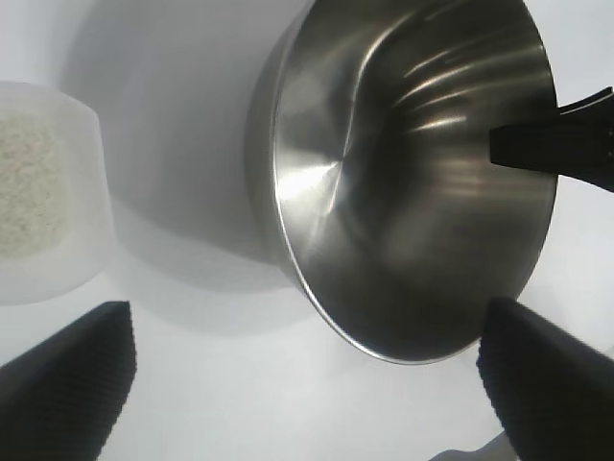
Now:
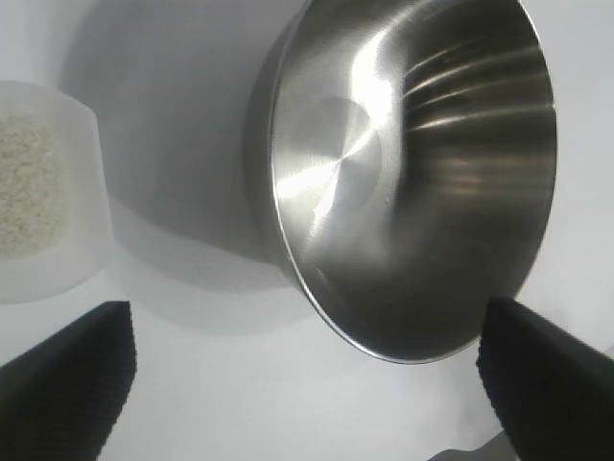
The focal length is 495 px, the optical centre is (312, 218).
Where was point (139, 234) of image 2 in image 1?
[140, 235]
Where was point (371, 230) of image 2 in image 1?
[372, 230]
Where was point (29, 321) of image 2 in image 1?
[29, 321]
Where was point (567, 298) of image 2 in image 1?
[567, 299]
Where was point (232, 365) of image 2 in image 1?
[233, 366]
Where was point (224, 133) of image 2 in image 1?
[225, 133]
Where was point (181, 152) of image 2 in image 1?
[182, 152]
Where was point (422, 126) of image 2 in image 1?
[423, 126]
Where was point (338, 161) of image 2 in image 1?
[338, 162]
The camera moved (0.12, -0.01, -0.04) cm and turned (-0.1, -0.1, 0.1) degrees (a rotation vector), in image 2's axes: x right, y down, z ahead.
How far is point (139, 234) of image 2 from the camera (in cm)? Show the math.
In image 1: (140, 235)
Lens distortion: small
Corrected for the turn = (140, 235) rotated by (0.1, 0.1, -0.1) degrees = (141, 234)
Shift in x = 141 - 139 = 2 px, too small to triangulate
Estimated depth ≈ 26.7 cm
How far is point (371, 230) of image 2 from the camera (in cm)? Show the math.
In image 1: (372, 230)
Lens distortion: small
Corrected for the turn = (372, 230) rotated by (0.1, 0.1, -0.1) degrees = (373, 229)
Shift in x = 373 - 371 = 2 px, too small to triangulate
Estimated depth ≈ 32.1 cm
